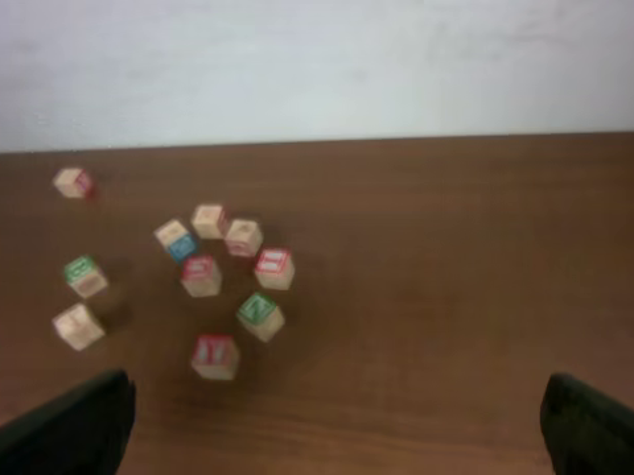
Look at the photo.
distance gripper fingertips→the red-lettered block at x=214, y=356 in cm? 32.2 cm.
